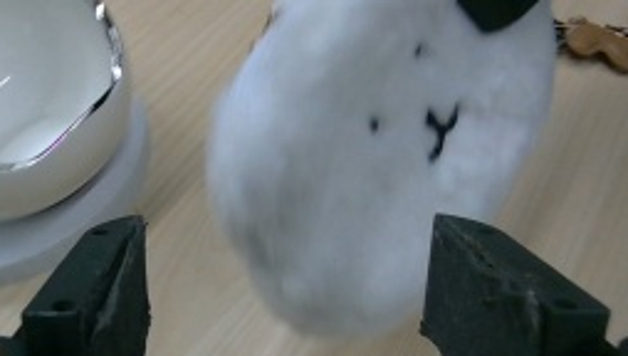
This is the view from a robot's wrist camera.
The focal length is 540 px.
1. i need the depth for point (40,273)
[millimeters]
256 millimeters.
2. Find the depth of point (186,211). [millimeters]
280 millimeters.
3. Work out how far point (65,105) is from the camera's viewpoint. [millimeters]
233 millimeters.
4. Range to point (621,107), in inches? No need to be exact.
13 inches.
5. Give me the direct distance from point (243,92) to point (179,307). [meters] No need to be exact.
0.14 meters.
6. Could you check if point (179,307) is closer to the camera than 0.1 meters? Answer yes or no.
No.
